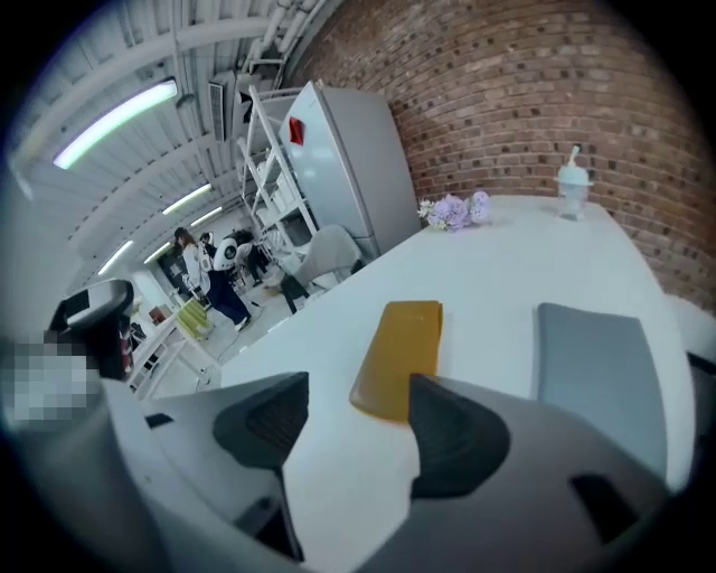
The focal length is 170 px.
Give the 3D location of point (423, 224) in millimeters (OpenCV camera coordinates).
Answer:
(512, -509, 1246)

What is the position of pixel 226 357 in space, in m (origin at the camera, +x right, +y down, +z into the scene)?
(-1.679, 0.876, 1.747)

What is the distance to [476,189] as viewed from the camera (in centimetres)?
83.5

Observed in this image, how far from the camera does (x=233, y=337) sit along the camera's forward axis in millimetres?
2099

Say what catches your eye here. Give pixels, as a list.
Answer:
- calculator [398, 356]

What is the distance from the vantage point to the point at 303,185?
1.049 meters

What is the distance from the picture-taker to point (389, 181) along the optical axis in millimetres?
927

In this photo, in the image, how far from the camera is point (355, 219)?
90.2 centimetres

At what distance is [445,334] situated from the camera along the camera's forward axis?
0.652 ft

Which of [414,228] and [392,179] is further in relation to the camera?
[414,228]

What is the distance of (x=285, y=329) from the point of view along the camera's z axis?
32.9 cm

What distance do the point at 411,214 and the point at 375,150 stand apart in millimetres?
492

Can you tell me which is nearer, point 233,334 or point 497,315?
point 497,315

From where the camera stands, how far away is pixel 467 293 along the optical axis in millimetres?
239

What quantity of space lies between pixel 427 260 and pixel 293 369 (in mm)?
341

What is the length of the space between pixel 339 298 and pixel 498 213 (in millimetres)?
604

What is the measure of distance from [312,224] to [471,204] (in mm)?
1124

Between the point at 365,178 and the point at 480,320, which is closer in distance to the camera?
the point at 480,320
